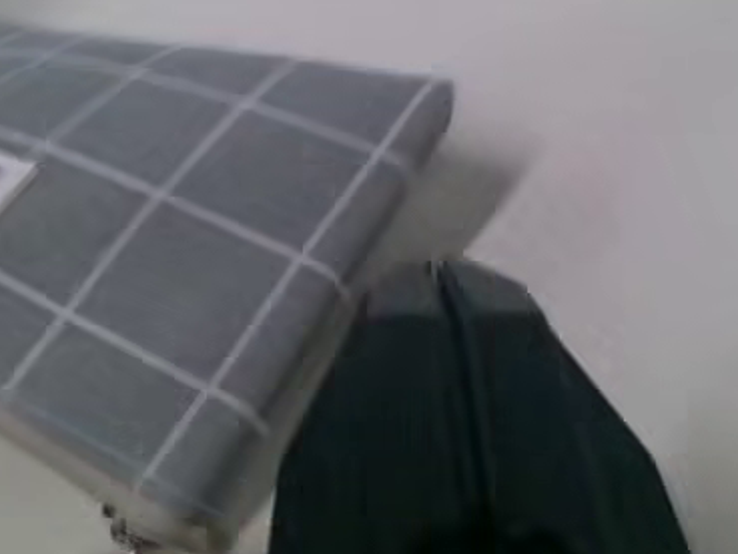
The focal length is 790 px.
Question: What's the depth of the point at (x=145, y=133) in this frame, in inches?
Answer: 7.8 inches

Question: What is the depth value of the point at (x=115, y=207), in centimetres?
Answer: 18.3 centimetres

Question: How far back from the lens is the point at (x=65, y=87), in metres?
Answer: 0.220 metres

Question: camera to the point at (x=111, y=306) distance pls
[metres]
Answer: 0.164 metres

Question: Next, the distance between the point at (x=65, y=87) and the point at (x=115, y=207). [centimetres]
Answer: 6.0 centimetres

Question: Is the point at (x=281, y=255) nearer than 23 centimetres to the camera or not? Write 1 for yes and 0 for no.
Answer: 1

